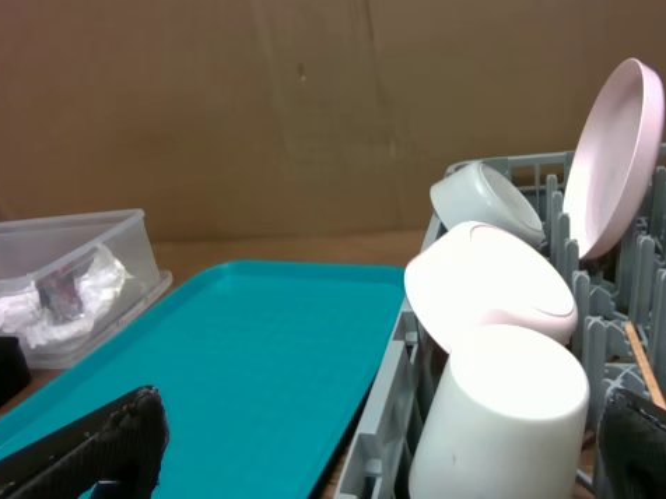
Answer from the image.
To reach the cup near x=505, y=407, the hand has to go right.
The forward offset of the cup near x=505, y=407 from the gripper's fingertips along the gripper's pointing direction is 2.2 inches.
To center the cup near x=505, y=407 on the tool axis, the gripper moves 1.8 inches to the right and 2.1 inches down.
